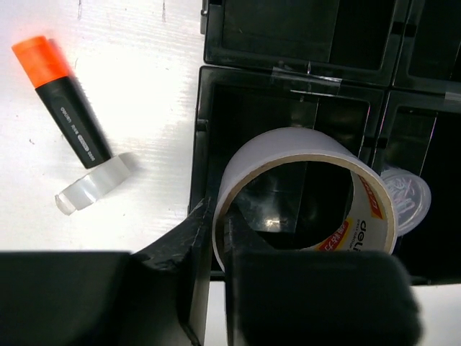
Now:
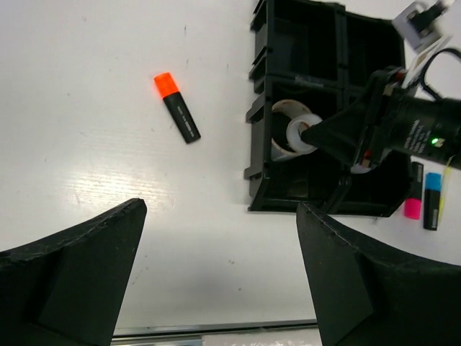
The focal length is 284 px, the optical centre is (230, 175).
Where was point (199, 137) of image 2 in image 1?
[105, 160]
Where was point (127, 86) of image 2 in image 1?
out of view
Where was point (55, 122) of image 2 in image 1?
out of view
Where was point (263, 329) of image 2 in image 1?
out of view
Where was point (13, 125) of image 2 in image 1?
out of view
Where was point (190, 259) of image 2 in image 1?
hidden
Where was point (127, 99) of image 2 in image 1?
out of view
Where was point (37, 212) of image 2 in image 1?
out of view
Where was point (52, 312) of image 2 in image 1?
on the gripper
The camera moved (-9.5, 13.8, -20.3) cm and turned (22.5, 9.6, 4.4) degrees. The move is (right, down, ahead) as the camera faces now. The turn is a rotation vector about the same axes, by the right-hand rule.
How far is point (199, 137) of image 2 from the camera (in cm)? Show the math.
In image 1: (105, 160)
Lens distortion: small
With the camera's turn undone = (105, 160) rotated by (-22.5, -9.6, -4.4) degrees = (35, 294)
Parallax in x = 35 - 199 = -164 px
Pixels from centre = 35 - 230 = -195 px
Depth = (focal length * move right - pixels from centre * move ahead) / parallax = (284 * (-9.5) - (-195) * (-20.3)) / (-164) = (-2698 - 3958.5) / (-164) = -6656.5 / (-164) = 40.6 cm
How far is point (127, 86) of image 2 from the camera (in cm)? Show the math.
In image 1: out of view, so can't triangulate
Depth ≈ 39.9 cm
